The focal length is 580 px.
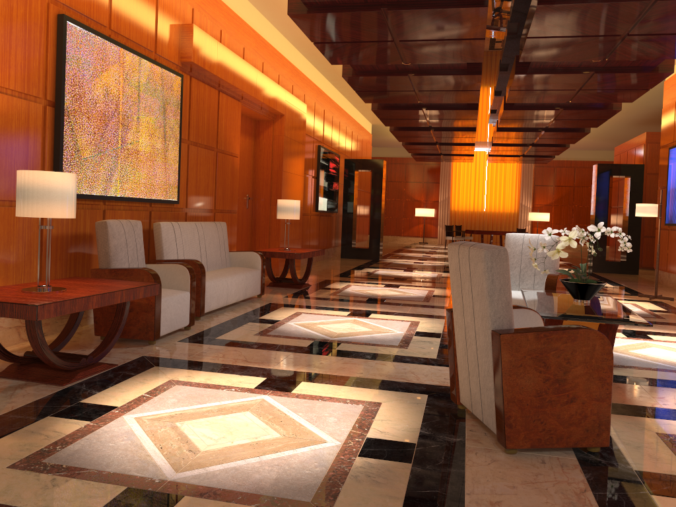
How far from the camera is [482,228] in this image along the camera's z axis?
82.5 ft

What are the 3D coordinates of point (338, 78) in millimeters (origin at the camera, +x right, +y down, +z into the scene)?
(7, -3441, 13256)

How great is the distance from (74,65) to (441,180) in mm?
21651

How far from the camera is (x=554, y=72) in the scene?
8.62 meters

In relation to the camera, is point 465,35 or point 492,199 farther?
point 492,199

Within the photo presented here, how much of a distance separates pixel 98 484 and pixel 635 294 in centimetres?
906

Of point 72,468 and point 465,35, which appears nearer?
point 72,468

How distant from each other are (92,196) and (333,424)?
3217 mm

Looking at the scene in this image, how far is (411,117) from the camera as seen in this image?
12.8m

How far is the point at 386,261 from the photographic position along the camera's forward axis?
1415 cm

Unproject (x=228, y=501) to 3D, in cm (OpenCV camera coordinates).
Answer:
(-41, 101, 217)

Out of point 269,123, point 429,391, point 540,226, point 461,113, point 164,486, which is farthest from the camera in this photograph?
point 540,226

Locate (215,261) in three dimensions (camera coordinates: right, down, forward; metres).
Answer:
(-1.44, 0.37, 6.86)

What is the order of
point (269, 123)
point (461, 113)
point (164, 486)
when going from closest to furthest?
point (164, 486), point (269, 123), point (461, 113)

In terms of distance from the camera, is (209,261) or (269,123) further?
(269,123)

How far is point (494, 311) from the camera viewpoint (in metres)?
2.73

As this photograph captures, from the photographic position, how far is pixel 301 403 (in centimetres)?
332

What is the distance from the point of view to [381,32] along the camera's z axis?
23.0 ft

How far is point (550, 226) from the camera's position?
2456cm

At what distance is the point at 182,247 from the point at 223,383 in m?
2.75

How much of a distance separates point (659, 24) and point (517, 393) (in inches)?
213

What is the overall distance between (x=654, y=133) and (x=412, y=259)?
6.91 meters

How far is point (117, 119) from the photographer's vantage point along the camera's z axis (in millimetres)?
5393
